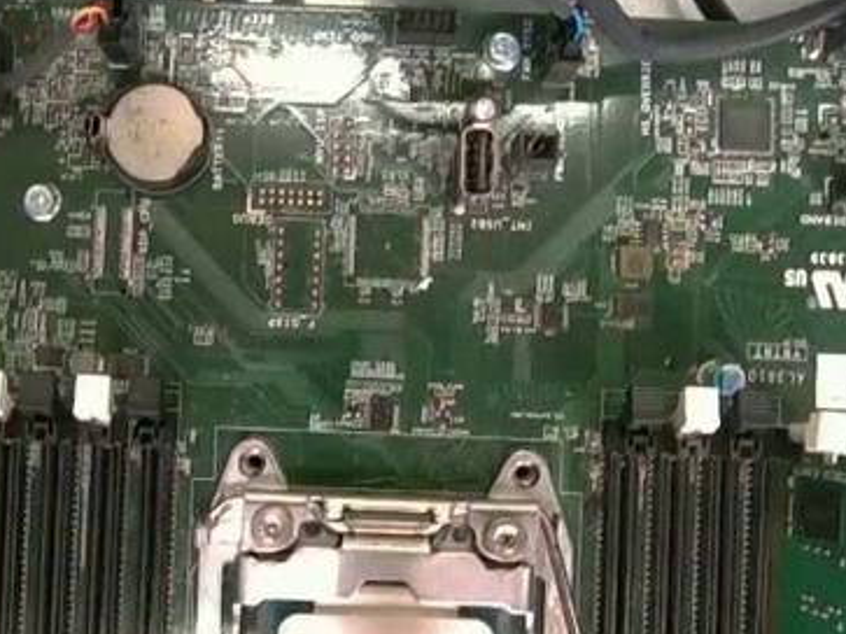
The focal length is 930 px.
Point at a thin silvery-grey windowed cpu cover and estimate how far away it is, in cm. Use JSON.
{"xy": [378, 539], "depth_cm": 18.3}
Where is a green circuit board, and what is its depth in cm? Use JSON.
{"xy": [367, 273], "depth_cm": 19.1}
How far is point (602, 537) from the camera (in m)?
0.19
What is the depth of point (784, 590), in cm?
17.9
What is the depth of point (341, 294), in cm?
19.1
